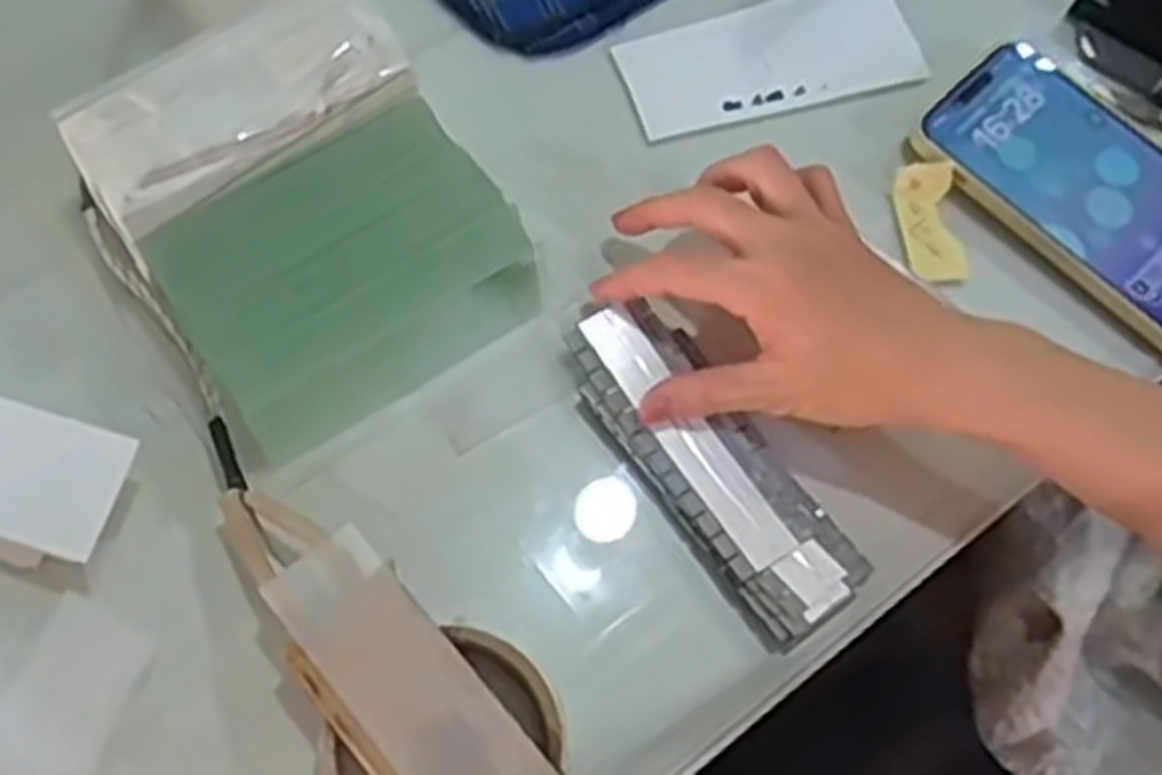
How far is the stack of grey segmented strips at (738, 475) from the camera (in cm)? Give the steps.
Edge pixels: (582, 308), (828, 619)
Real size ≈ 16.5 cm
Apparent size = √((828 - 582)² + (619 - 308)²) = 397 px
Focal length ≈ 1180 px
Depth = focal length × real size / apparent size = 1180 × 16.5 / 397 = 49.0 cm
